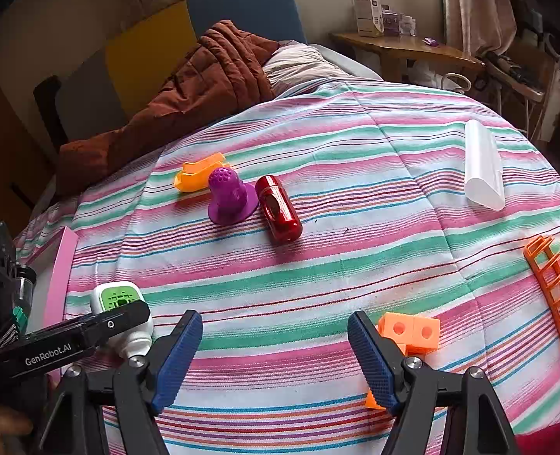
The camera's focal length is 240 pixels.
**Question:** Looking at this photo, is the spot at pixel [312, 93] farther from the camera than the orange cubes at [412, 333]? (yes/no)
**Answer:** yes

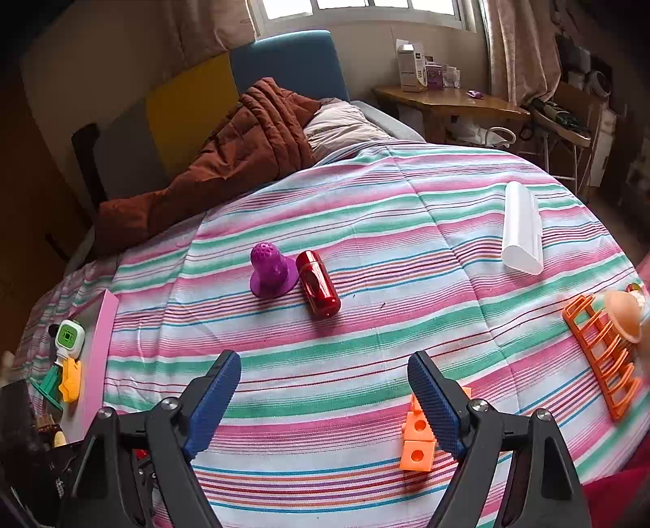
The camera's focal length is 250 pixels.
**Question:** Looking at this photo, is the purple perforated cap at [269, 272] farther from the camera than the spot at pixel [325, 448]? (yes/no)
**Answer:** yes

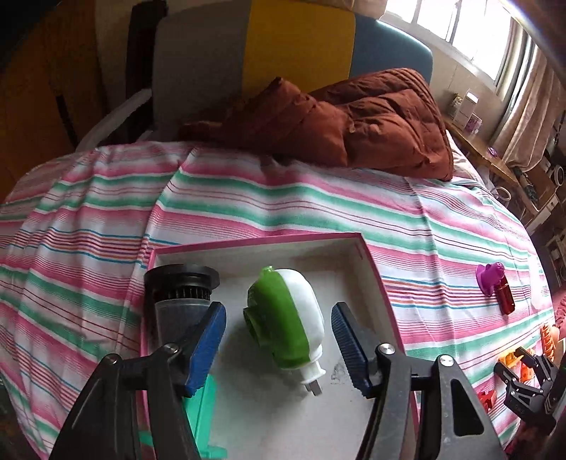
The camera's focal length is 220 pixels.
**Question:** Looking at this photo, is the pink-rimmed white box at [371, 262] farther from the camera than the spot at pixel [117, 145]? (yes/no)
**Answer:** no

